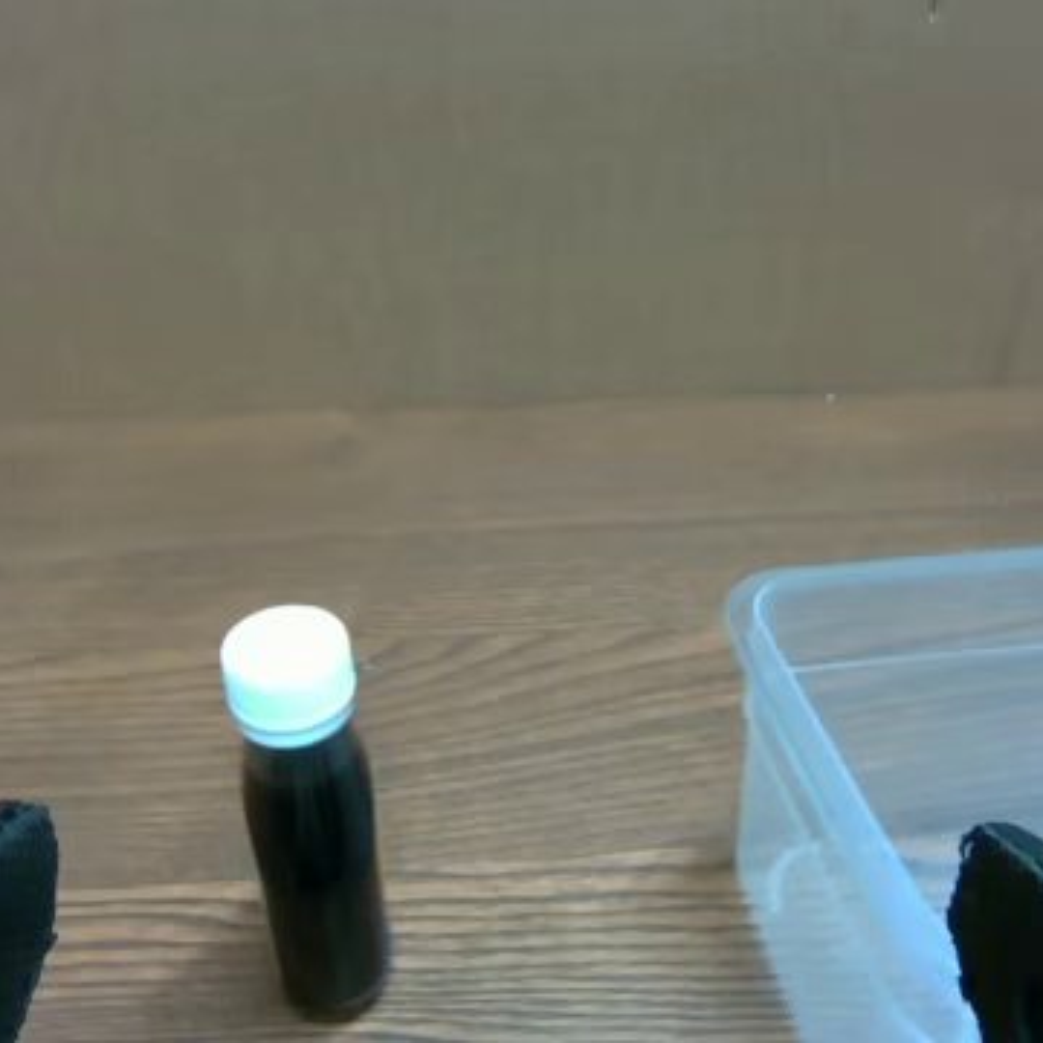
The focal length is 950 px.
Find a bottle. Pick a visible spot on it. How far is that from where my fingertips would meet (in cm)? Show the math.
Where the fingertips would meet: pixel (492, 857), depth ~ 9.5 cm
Bottle: pixel (288, 670), depth ~ 20.9 cm
Ahead = object depth - fingertip depth = 20.9 - 9.5 = 11.4 cm
Right of the fingertips ~ -4.6 cm
Down from the fingertips ~ -0.1 cm
Total distance = sqrt(ahead**2 + right**2 + down**2) = sqrt(11.4**2 + (-4.6)**2 + (-0.1)**2) = 12.3 cm
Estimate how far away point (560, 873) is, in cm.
29.5
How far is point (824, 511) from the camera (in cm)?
49.0
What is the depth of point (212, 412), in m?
0.606
